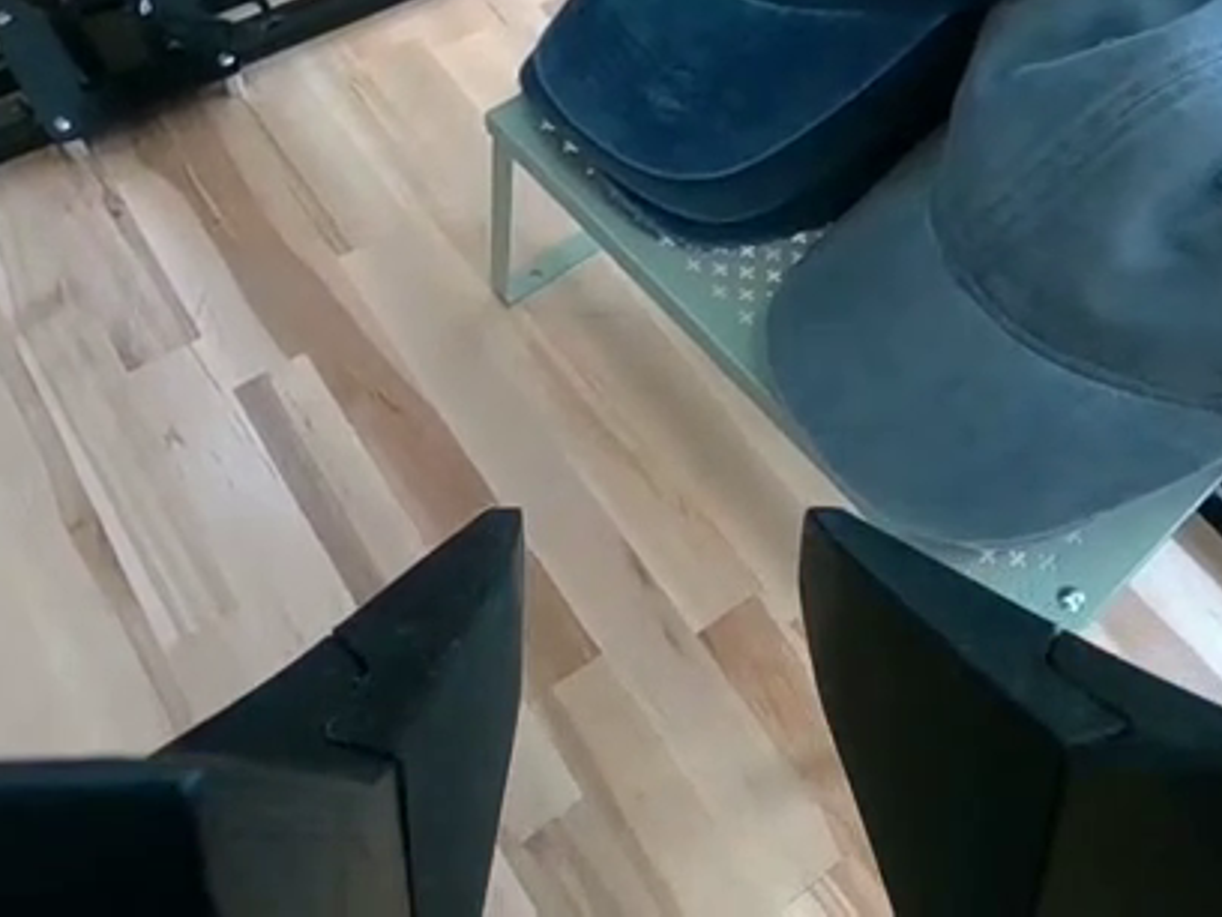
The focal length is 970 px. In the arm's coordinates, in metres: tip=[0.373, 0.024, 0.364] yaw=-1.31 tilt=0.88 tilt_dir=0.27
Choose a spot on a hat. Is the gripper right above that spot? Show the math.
Hat: at (1181, 271)
Where the gripper would land: (615, 838)
Gap right in the image ≈ 0.161 m
Gap up in the image ≈ 0.130 m
Image right, in the arm's axes = (cos(yaw), sin(yaw)) = (cos(-1.31), sin(-1.31)) = (0.258, -0.966)
Image up, in the arm's axes = (-sin(yaw), cos(yaw)) = (0.966, 0.258)
Move = gap right × image right + gap up × image up = 0.161 × (0.258, -0.966) + 0.130 × (0.966, 0.258) = (0.167, -0.122) m
Goal = tip + move = (0.373, 0.024) + (0.167, -0.122) = (0.540, -0.098) m
Distance to move = √(0.167² + (-0.122)²) = 0.207 m
Lined up (within 0.02 m)? 0.207 ≥ 0.02, so no
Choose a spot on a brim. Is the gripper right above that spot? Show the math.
Brim: at (989, 448)
Where the gripper would land: (615, 838)
Gap right in the image ≈ 0.120 m
Gap up in the image ≈ 0.102 m
Image right, in the arm's axes = (cos(yaw), sin(yaw)) = (cos(-1.31), sin(-1.31)) = (0.258, -0.966)
Image up, in the arm's axes = (-sin(yaw), cos(yaw)) = (0.966, 0.258)
Move = gap right × image right + gap up × image up = 0.120 × (0.258, -0.966) + 0.102 × (0.966, 0.258) = (0.129, -0.090) m
Goal = tip + move = (0.373, 0.024) + (0.129, -0.090) = (0.502, -0.066) m
Distance to move = √(0.129² + (-0.090)²) = 0.157 m
Lined up (within 0.02 m)? 0.157 ≥ 0.02, so no
